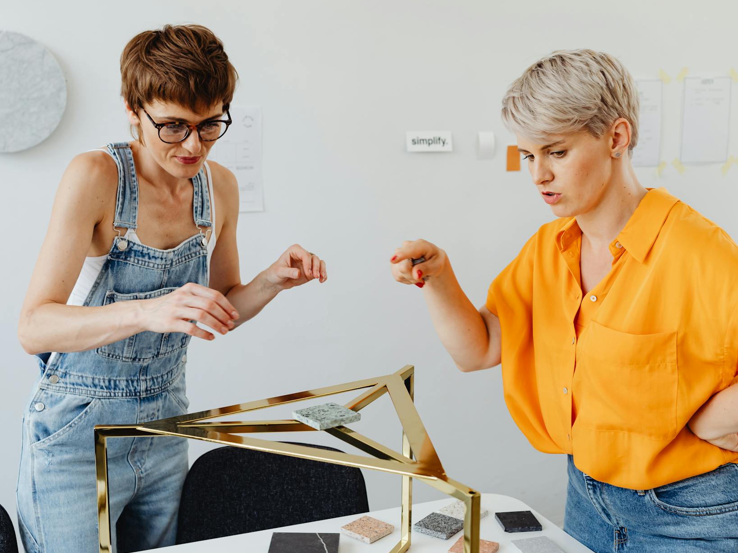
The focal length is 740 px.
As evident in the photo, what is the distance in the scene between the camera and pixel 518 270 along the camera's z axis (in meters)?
1.64

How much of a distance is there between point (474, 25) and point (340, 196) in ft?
2.86

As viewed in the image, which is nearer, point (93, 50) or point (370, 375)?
point (93, 50)

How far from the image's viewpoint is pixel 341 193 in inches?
111

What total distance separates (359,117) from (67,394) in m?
1.69

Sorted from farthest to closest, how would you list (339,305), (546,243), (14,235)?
(339,305), (14,235), (546,243)

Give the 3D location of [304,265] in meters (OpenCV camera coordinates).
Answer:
(-0.14, -0.02, 1.56)

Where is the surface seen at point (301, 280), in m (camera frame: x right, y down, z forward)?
(-0.15, 0.01, 1.62)

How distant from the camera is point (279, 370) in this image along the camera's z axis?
2.81 m

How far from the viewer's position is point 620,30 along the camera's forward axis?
3.15 metres

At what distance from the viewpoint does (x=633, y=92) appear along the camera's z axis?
1.39m

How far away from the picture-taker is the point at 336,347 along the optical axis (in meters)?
2.89

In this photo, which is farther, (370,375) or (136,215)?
(370,375)

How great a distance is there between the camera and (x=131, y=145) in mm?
1506

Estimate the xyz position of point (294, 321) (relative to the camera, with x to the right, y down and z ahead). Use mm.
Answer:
(-285, 171, 2810)

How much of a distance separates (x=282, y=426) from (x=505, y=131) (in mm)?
2139

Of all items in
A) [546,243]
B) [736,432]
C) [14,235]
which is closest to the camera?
[736,432]

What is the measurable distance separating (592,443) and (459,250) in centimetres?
169

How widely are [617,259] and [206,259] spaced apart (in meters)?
0.85

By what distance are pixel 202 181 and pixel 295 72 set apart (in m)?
1.23

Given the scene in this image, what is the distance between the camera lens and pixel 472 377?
313cm

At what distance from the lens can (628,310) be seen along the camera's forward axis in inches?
54.6

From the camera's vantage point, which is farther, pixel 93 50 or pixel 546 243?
pixel 93 50
